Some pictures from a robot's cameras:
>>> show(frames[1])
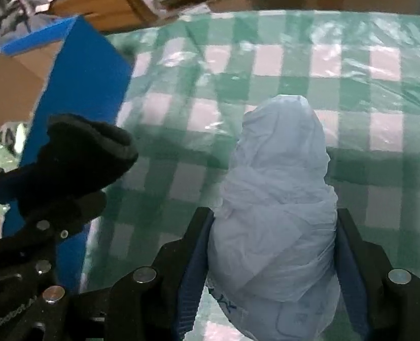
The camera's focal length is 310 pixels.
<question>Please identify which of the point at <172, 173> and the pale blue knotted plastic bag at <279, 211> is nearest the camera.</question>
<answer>The pale blue knotted plastic bag at <279, 211></answer>
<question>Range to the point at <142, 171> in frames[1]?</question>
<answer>31 cm</answer>
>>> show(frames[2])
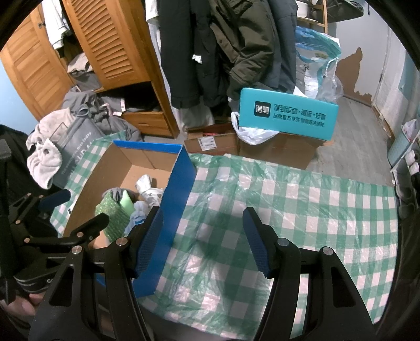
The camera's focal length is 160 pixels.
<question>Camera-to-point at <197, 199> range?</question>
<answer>36 cm</answer>
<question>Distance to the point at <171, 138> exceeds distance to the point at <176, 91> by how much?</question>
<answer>47 cm</answer>
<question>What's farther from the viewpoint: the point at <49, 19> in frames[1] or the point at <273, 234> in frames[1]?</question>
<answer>The point at <49, 19> in frames[1]</answer>
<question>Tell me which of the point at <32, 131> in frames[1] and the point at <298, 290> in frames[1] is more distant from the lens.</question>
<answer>The point at <32, 131> in frames[1]</answer>
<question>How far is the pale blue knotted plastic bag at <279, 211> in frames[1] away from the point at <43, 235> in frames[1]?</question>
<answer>11 cm</answer>
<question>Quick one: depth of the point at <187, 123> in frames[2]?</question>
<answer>83 cm</answer>
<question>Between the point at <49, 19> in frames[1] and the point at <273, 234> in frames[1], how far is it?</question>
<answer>115 cm</answer>
